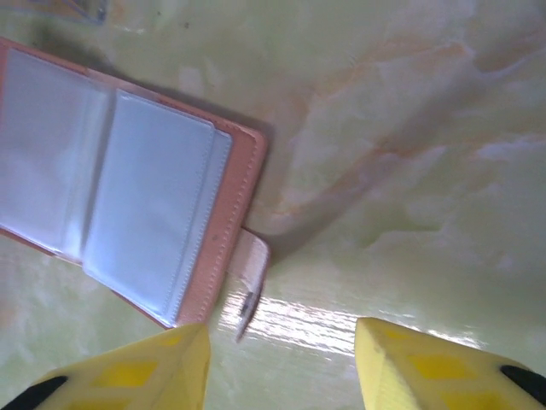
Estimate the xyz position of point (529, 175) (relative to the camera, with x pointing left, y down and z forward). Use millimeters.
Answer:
(-79, -9, 103)

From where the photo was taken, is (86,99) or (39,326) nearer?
(86,99)

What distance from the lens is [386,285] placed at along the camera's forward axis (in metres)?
0.124

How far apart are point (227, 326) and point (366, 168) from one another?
9.6 centimetres

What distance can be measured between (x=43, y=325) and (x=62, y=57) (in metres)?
0.166

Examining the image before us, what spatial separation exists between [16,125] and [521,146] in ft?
0.753

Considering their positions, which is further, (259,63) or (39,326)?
(39,326)

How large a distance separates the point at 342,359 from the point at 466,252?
2.51 inches

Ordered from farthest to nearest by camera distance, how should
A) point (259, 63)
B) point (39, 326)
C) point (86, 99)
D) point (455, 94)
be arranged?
point (39, 326)
point (86, 99)
point (259, 63)
point (455, 94)

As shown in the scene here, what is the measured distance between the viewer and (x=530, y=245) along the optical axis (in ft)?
0.343

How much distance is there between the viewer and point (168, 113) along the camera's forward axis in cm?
15.0

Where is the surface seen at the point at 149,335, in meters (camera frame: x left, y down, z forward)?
(0.067, 0.069, 0.176)

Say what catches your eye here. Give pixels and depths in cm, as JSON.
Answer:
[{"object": "card holder", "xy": [129, 188], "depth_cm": 16.0}]

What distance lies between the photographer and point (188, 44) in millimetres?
147

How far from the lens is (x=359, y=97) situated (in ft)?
0.395

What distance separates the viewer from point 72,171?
17.1 centimetres

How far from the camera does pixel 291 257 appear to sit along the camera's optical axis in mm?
138

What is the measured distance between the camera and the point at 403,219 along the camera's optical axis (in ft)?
0.391
